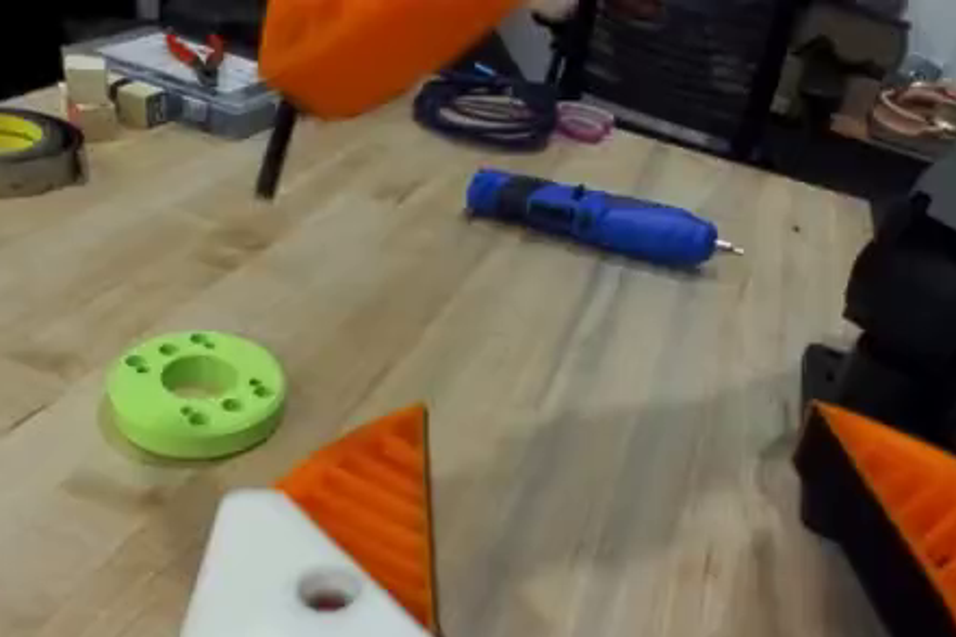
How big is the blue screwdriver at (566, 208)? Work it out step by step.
Actual size ≈ 20.5 cm
Edge pixels: (472, 183), (718, 250)
Size in the image = sqrt((718 - 472)^2 + (250 - 183)^2) = 255 px
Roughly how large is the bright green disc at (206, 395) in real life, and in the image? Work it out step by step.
Actual size ≈ 8.5 cm
Edge pixels: (109, 395), (285, 395)
Size in the image = 285 - 109 = 176 px
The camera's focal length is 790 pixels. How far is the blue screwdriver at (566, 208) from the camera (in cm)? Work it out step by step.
Distance from the camera = focal length * actual size / size in the image = 790 * 20.5 / 255 = 63.5 cm
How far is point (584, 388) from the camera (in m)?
0.492
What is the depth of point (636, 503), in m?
0.416
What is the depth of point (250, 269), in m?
0.538
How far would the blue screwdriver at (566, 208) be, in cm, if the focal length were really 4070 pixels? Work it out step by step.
Distance from the camera = focal length * actual size / size in the image = 4070 * 20.5 / 255 = 327.2 cm
